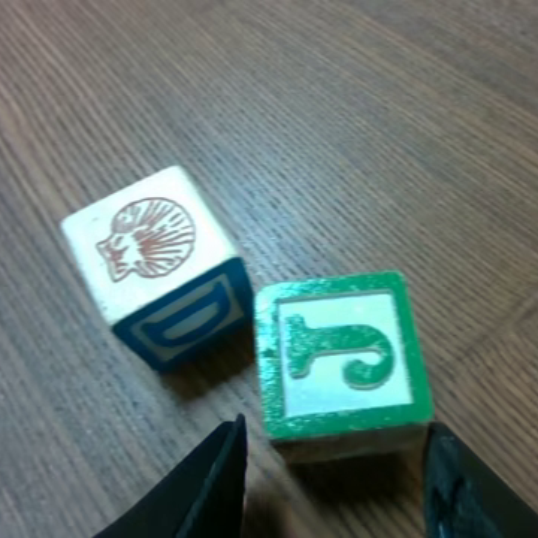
Relative to the gripper's fingertips, the blue-faced cube seen at (162, 266) is positioned 36 millimeters left, 30 millimeters up and 19 millimeters forward.
